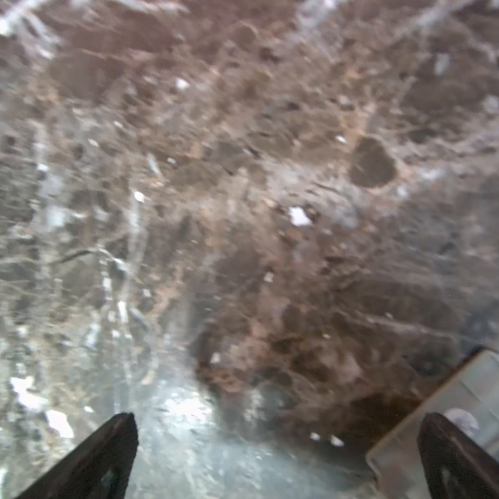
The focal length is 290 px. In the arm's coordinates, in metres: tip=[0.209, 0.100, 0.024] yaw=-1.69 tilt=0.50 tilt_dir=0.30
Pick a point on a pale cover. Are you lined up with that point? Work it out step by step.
Pale cover: at (489, 398)
Going straight down, the gripper lands at: (281, 405)
Error right in the image ≈ 0.070 m
Error up in the image ≈ 0.008 m
Image right, in the arm's axes = (cos(yaw), sin(yaw)) = (cos(-1.69), sin(-1.69)) = (-0.119, -0.993)
Image up, in the arm's axes = (-sin(yaw), cos(yaw)) = (0.993, -0.119)
Move = error right · image right + error up · image up = 0.070 · (-0.119, -0.993) + 0.008 · (0.993, -0.119) = (0.000, -0.070) m
New position = tip + move = (0.209, 0.100) + (0.000, -0.070) = (0.209, 0.030) m
Length of the move = √(0.000² + (-0.070)²) = 0.070 m
Lined up (within 0.02 m)? 0.070 ≥ 0.02, so no
